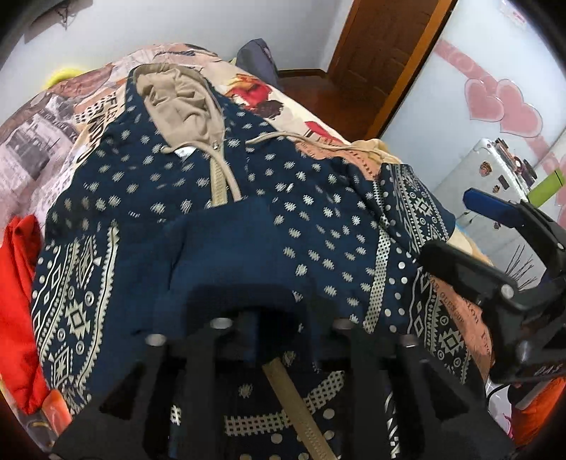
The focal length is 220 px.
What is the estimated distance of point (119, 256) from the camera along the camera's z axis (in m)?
0.143

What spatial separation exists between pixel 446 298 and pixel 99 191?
15.16 inches

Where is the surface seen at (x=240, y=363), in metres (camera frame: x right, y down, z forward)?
(-0.015, 0.047, 0.065)

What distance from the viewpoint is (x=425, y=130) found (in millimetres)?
842

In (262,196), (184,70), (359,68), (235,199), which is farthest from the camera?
(359,68)

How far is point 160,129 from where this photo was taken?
0.206 metres

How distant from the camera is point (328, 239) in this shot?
224mm

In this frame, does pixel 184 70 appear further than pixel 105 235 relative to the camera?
Yes

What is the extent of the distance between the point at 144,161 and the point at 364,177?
0.871 feet

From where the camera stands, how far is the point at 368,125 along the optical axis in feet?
4.683

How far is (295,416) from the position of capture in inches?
4.18

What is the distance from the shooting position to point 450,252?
0.073m

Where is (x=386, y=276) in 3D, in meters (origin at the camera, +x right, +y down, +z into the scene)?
(0.112, 0.051, 0.214)

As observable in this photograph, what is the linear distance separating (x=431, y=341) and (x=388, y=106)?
3.708 ft

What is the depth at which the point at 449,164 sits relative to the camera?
2.690 ft

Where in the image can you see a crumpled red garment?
(21, 304)

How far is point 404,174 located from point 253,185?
242 millimetres

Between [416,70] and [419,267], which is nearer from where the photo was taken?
[419,267]
